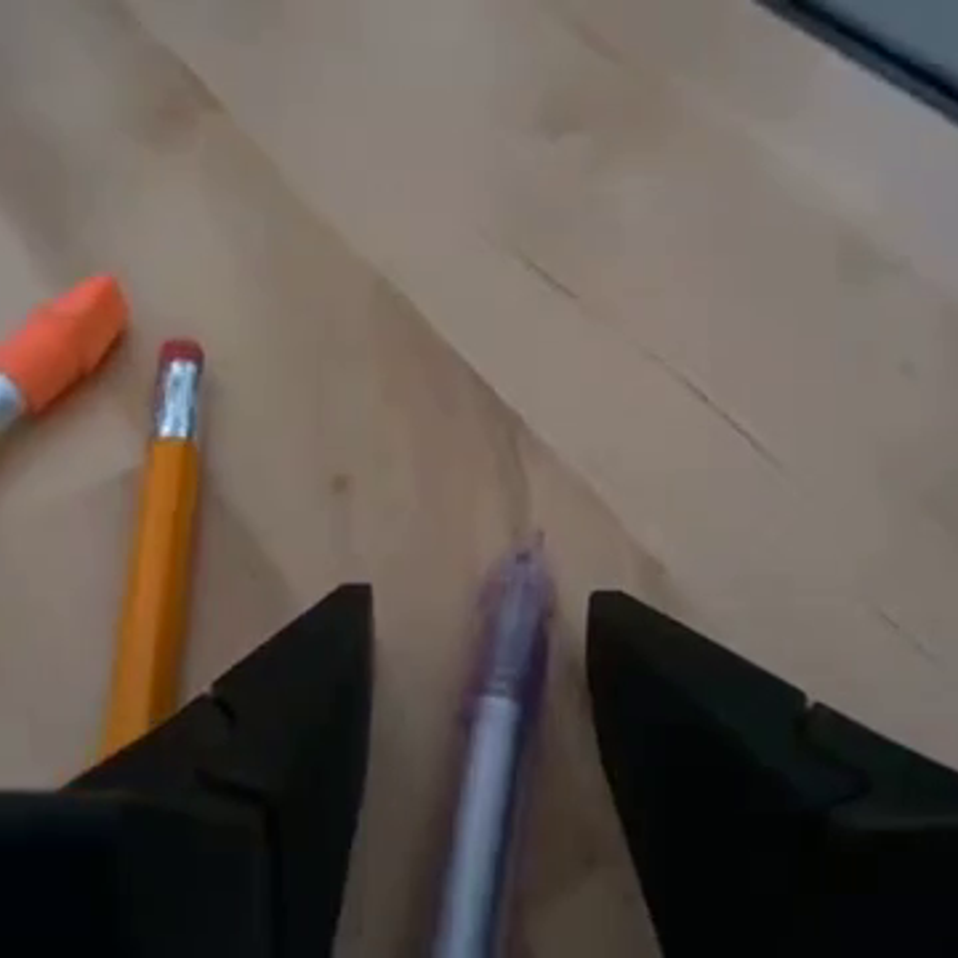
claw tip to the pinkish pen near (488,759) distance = 1.5 cm
